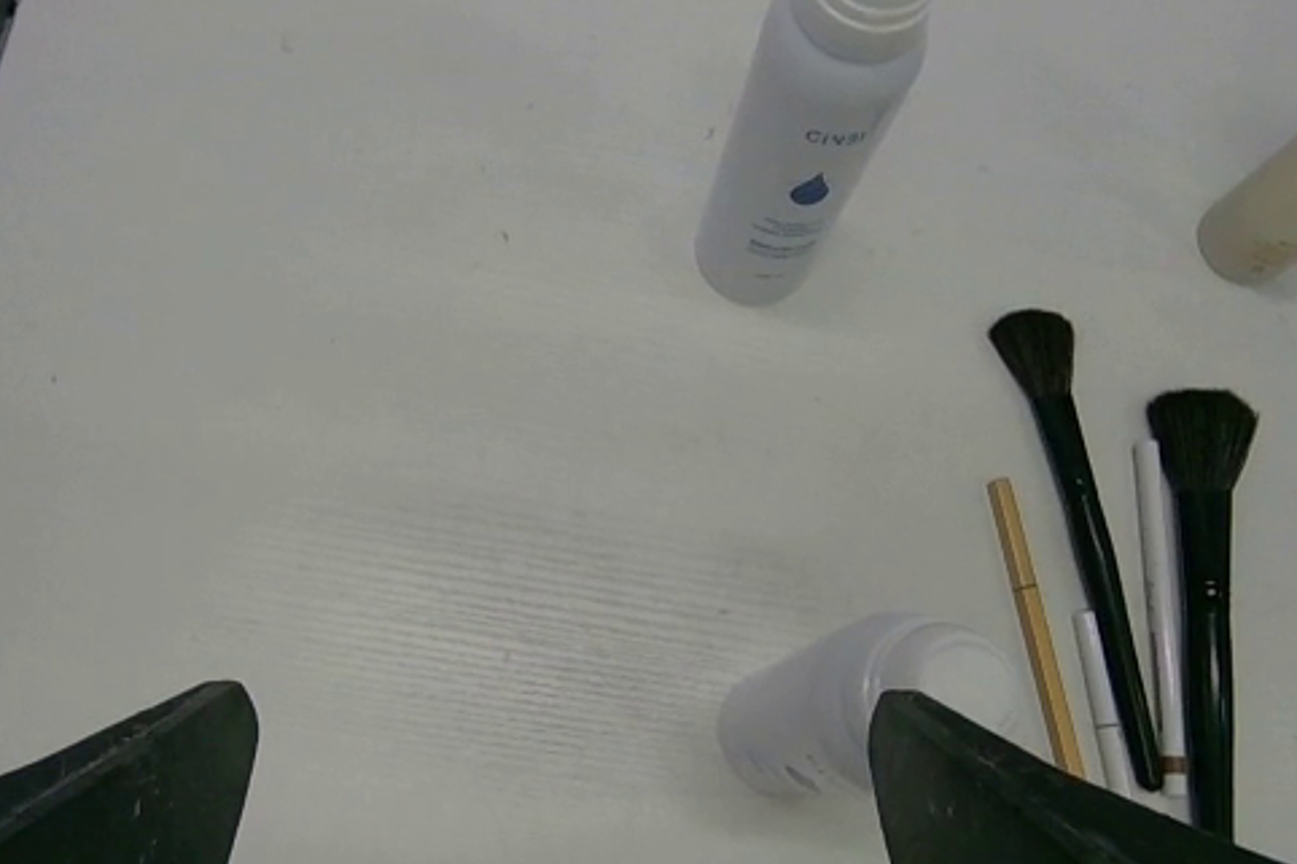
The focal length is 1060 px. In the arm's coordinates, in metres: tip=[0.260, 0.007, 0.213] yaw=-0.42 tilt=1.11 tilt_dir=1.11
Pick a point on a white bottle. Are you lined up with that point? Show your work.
White bottle: pixel (835, 65)
Where the gripper would land if lowered straight down: (531, 781)
Error right in the image ≈ 0.068 m
Error up in the image ≈ 0.168 m
Image right, in the arm's axes = (cos(yaw), sin(yaw)) = (cos(-0.42), sin(-0.42)) = (0.913, -0.408)
Image up, in the arm's axes = (-sin(yaw), cos(yaw)) = (0.408, 0.913)
Move = error right · image right + error up · image up = 0.068 · (0.913, -0.408) + 0.168 · (0.408, 0.913) = (0.131, 0.126) m
Target = tip + move = (0.260, 0.007) + (0.131, 0.126) = (0.391, 0.133) m
Length of the move = √(0.131² + 0.126²) = 0.182 m
Lined up (within 0.02 m)? 0.182 ≥ 0.02, so no
